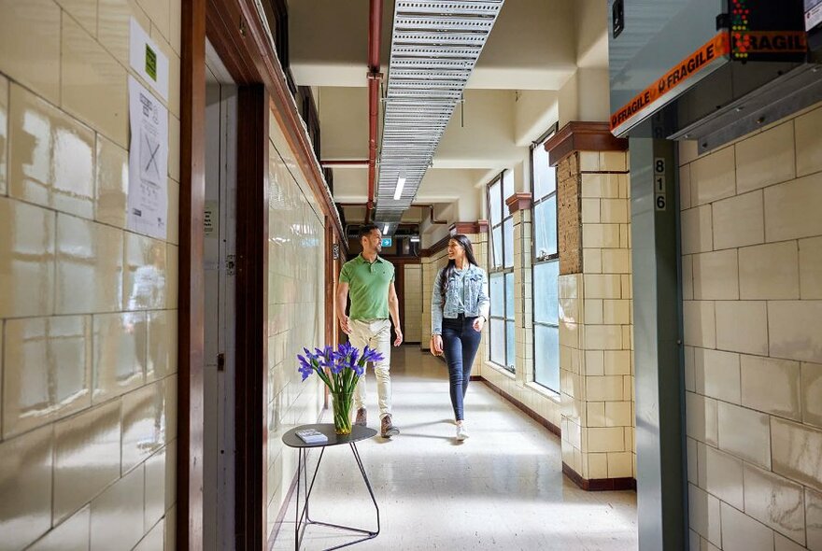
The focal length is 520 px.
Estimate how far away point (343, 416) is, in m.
2.658
